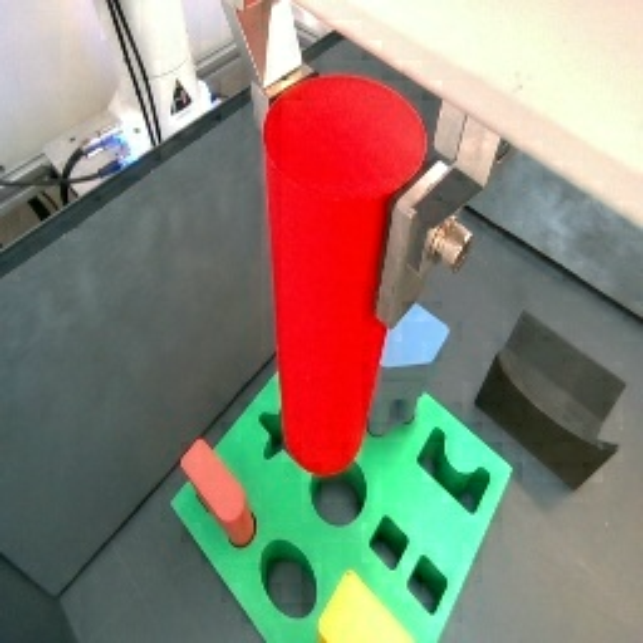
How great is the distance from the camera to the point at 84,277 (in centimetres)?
37.5

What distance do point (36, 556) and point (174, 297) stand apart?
0.720 feet

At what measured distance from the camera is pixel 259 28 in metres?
0.13

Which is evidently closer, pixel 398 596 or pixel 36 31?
pixel 398 596

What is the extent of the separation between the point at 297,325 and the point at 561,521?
15.10 inches

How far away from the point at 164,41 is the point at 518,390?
54.2 cm

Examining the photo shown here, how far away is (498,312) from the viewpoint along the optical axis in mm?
522

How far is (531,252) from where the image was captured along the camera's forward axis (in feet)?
1.88

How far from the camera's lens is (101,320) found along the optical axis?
0.38 m

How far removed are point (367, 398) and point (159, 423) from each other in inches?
11.58

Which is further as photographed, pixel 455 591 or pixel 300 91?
pixel 455 591

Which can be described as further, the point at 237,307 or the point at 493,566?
the point at 237,307

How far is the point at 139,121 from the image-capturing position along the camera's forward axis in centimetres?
58.1

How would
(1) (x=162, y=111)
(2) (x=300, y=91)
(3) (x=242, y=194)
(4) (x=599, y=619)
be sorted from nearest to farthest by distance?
(2) (x=300, y=91) → (4) (x=599, y=619) → (3) (x=242, y=194) → (1) (x=162, y=111)

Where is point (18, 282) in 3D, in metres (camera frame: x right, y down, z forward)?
(-0.262, -0.028, 0.346)

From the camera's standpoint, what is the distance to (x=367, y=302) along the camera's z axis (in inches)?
5.61

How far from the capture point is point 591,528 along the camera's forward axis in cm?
39.1

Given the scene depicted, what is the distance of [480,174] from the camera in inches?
3.96

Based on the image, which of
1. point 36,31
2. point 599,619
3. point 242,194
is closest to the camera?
point 599,619

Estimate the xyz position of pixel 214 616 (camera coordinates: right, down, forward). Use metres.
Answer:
(-0.092, 0.203, 0.361)

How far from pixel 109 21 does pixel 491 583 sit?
646 millimetres

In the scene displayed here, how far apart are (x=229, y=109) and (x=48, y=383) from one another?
0.994ft

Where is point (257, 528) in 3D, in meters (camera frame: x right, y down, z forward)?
(-0.050, 0.136, 0.349)
